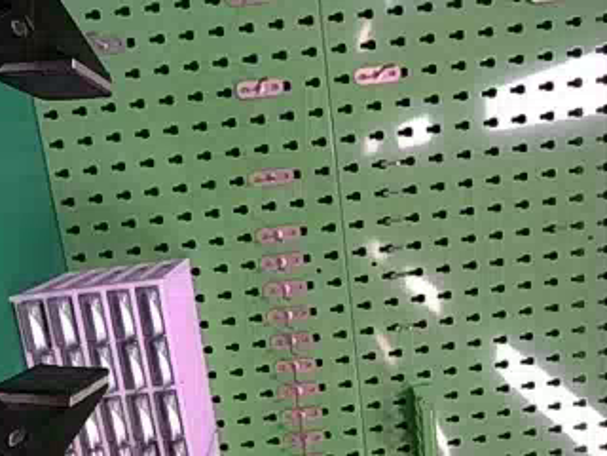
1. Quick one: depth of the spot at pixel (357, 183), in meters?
Roughly 0.718 m.
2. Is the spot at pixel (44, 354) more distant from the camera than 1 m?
no
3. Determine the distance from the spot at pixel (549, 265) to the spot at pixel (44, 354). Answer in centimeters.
About 84.8 cm apart.
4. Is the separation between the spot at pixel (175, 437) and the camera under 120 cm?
yes
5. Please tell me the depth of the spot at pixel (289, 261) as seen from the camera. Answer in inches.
Roughly 28.9 in.
